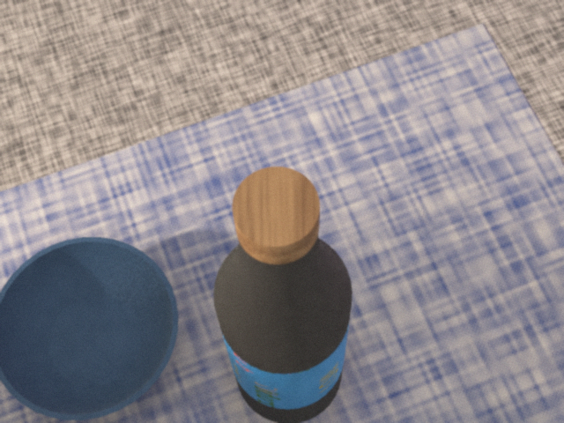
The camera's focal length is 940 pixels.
how far between the bottle at (283,299) and the bowl at (85,328)
In inches, please. No need to be exact. Use a full sentence.
The estimated distance from the bowl at (85,328) to the bottle at (283,299) is 8 in.
how far between the surface at (5,330) and the surface at (122,298)
In inches, please. No need to be exact. Use a full sentence.
The estimated distance from the surface at (122,298) to the surface at (5,330) is 3 in.
how far between the surface at (256,364) and the surface at (253,197)
In inches, please. No need to be exact. Use a full sentence.
The estimated distance from the surface at (253,197) to the surface at (256,364) is 4 in.
how far between the surface at (41,376) and the surface at (97,242)
In inches, please. No need to be exact. Use a full sentence.
The estimated distance from the surface at (97,242) to the surface at (41,376) is 3 in.
How far back from the lens is the surface at (253,197) in inches? No need to be exact. Use a full sentence.
The surface at (253,197) has a depth from the camera of 13 in.
Of the two, the bowl at (85,328) and the bottle at (283,299), which is closest to the camera? Use a full sentence.
In the comparison between the bowl at (85,328) and the bottle at (283,299), the closer to the camera is the bottle.
Measured from the camera, is the surface at (256,364) farther than the surface at (122,298)?
No
is the surface at (5,330) more distant from the lens than the surface at (491,77)
No
